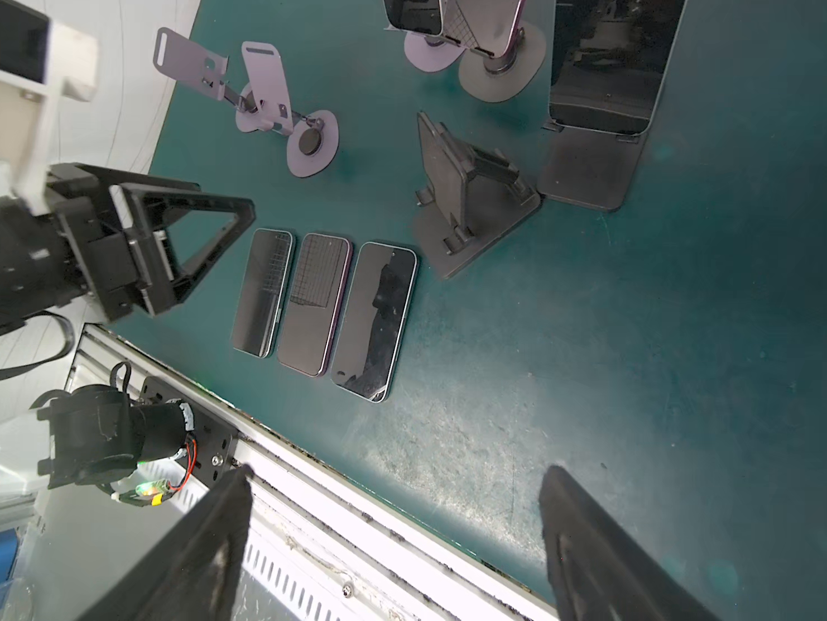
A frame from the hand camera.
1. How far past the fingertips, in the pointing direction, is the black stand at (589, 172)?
Still 0.257 m.
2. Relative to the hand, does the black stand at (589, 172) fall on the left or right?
Hmm, right.
